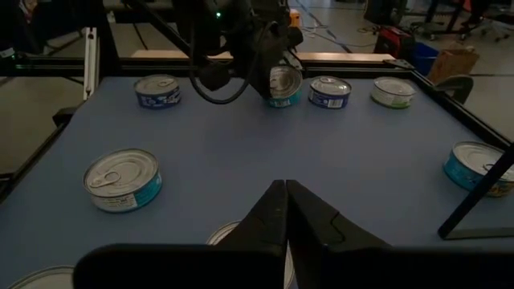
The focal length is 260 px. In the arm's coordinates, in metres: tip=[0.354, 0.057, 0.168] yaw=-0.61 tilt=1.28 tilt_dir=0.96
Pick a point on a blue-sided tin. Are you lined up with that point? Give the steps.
Blue-sided tin: pixel (122, 177)
Where the gripper would land if lowered vertically: below the image
Offset right in the image ≈ -0.174 m
Offset up in the image ≈ 0.152 m
Image right, in the arm's axes = (cos(yaw), sin(yaw)) = (cos(-0.61), sin(-0.61)) = (0.820, -0.573)
Image up, in the arm's axes = (-sin(yaw), cos(yaw)) = (0.573, 0.820)
Move = offset right × image right + offset up × image up = -0.174 × (0.820, -0.573) + 0.152 × (0.573, 0.820) = (-0.056, 0.224) m
Goal = tip + move = (0.354, 0.057) + (-0.056, 0.224) = (0.298, 0.281) m
Length of the move = √((-0.056)² + 0.224²) = 0.231 m
Lined up (within 0.02 m)? 0.231 ≥ 0.02, so no
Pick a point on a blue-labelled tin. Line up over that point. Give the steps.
Blue-labelled tin: pixel (157, 89)
Where the gripper would land if lowered vertically: below the image
Offset right in the image ≈ -0.201 m
Offset up in the image ≈ 0.378 m
Image right, in the arm's axes = (cos(yaw), sin(yaw)) = (cos(-0.61), sin(-0.61)) = (0.820, -0.573)
Image up, in the arm's axes = (-sin(yaw), cos(yaw)) = (0.573, 0.820)
Move = offset right × image right + offset up × image up = -0.201 × (0.820, -0.573) + 0.378 × (0.573, 0.820) = (0.052, 0.425) m
Goal = tip + move = (0.354, 0.057) + (0.052, 0.425) = (0.406, 0.482) m
Length of the move = √(0.052² + 0.425²) = 0.428 m
Lined up to begin with (within 0.02 m)? 0.428 ≥ 0.02, so no
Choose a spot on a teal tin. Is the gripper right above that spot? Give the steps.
Teal tin: pixel (286, 77)
Where the gripper would land if lowered vertically: below the image
Offset right in the image ≈ 0.043 m
Offset up in the image ≈ 0.424 m
Image right, in the arm's axes = (cos(yaw), sin(yaw)) = (cos(-0.61), sin(-0.61)) = (0.820, -0.573)
Image up, in the arm's axes = (-sin(yaw), cos(yaw)) = (0.573, 0.820)
Move = offset right × image right + offset up × image up = 0.043 × (0.820, -0.573) + 0.424 × (0.573, 0.820) = (0.278, 0.323) m
Goal = tip + move = (0.354, 0.057) + (0.278, 0.323) = (0.632, 0.380) m
Length of the move = √(0.278² + 0.323²) = 0.426 m
Lined up (within 0.02 m)? 0.426 ≥ 0.02, so no
